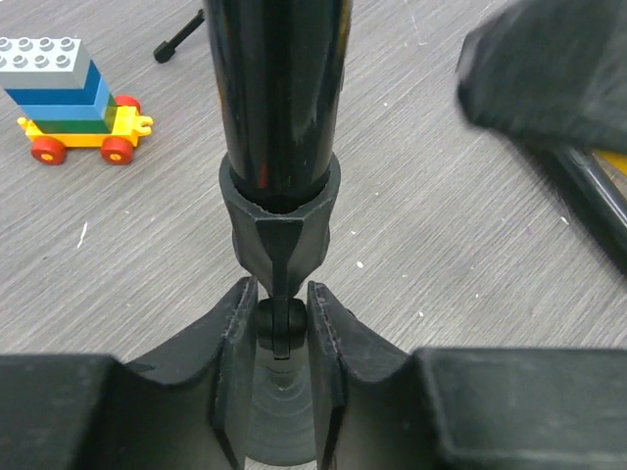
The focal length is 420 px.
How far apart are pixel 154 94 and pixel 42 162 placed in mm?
125

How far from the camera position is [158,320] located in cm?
32.8

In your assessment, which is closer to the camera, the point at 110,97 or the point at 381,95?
the point at 110,97

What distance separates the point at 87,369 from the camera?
3.2cm

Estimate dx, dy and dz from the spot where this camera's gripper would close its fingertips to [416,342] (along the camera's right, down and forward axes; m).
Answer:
(0.092, 0.064, 0.182)

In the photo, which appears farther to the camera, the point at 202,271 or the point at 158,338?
the point at 202,271

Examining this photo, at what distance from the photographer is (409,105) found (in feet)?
1.394

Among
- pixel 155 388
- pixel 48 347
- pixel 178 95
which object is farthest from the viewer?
pixel 178 95

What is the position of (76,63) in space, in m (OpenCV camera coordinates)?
(-0.175, -0.127, 0.301)

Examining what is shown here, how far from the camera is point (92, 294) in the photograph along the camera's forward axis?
33.4 centimetres

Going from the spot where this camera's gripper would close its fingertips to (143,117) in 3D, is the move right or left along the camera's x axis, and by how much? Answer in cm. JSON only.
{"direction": "left", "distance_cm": 14.4}

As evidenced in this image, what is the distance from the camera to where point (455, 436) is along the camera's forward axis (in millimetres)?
31

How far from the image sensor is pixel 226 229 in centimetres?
36.3

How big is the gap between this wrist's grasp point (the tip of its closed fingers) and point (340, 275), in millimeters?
205

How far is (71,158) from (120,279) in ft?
0.450

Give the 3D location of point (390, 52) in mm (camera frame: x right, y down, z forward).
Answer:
(81, -194, 453)

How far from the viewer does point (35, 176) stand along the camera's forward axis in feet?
1.229

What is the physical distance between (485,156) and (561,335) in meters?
0.169

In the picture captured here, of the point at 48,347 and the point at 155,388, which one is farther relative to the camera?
the point at 48,347

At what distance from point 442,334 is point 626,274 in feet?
0.535

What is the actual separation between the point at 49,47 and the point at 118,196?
0.128 meters

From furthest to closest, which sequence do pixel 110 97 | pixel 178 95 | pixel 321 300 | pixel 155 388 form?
pixel 178 95, pixel 110 97, pixel 321 300, pixel 155 388

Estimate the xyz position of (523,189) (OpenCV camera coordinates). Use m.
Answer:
(0.189, -0.041, 0.391)

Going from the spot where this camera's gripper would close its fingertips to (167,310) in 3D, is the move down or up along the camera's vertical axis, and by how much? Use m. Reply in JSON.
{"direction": "down", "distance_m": 0.042}

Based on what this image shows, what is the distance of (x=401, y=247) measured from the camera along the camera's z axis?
1.191 feet

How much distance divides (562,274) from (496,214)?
71 millimetres

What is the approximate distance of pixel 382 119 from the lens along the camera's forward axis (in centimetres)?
41.6
